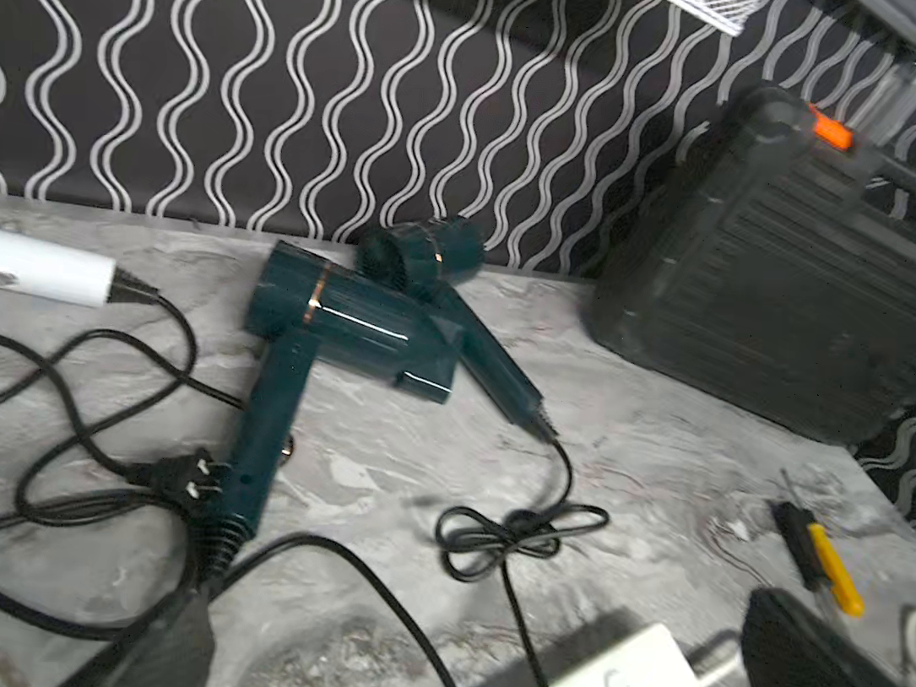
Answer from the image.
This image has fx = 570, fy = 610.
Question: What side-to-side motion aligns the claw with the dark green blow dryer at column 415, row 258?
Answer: 5.4 centimeters to the left.

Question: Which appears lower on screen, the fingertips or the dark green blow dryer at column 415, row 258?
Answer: The fingertips.

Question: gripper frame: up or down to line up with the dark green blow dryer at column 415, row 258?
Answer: Down.

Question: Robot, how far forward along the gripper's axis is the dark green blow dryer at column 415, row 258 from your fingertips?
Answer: About 38.1 centimeters.

